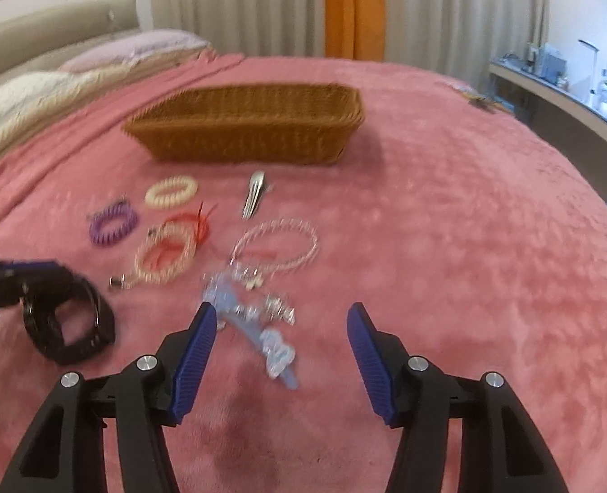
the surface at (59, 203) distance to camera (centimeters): 25
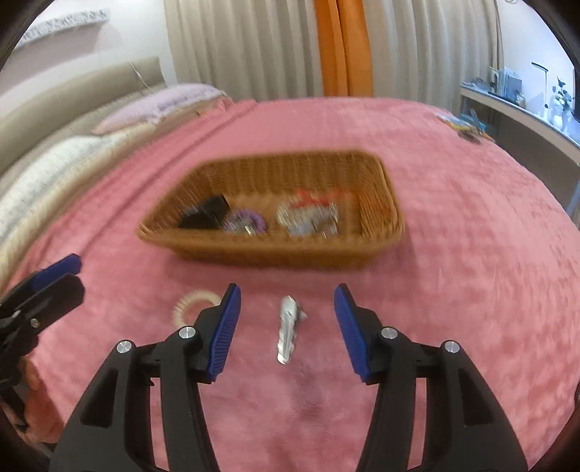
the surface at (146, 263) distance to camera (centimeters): 26
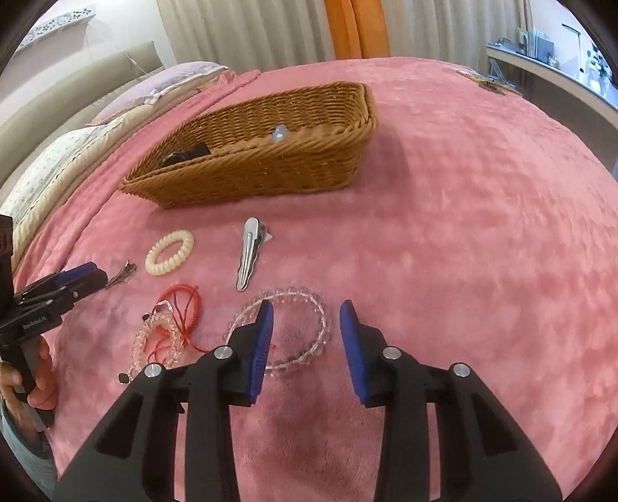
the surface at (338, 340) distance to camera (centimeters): 12
